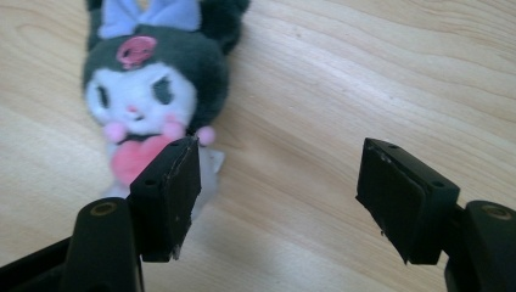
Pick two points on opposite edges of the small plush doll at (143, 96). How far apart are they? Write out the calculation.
Actual size ≈ 6.6 cm
Edges: (86, 94), (224, 100)
Apparent size = sqrt((224 - 86)^2 + (100 - 94)^2) = 138 px
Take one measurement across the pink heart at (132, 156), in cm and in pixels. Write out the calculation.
Actual size ≈ 2.3 cm
Edges: (114, 175), (151, 138)
Apparent size = sqrt((151 - 114)^2 + (175 - 138)^2) = 52 px
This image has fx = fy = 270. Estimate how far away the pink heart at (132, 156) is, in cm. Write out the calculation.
Distance = focal length * actual size / apparent size = 270 * 2.3 / 52 = 11.9 cm
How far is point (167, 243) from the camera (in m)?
0.069
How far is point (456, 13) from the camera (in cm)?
17.6
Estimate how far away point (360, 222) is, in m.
0.177
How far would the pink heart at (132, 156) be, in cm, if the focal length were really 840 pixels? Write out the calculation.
Distance = focal length * actual size / apparent size = 840 * 2.3 / 52 = 37.2 cm
